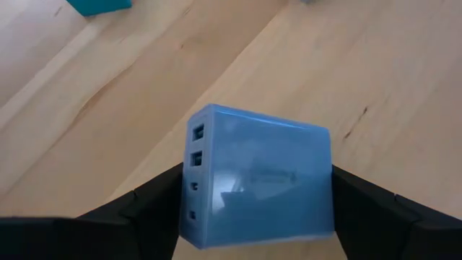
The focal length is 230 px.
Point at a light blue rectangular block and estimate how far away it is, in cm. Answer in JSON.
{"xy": [257, 170], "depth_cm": 8.2}
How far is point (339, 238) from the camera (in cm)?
8.8
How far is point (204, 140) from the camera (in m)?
0.081
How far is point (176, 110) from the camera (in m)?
0.129
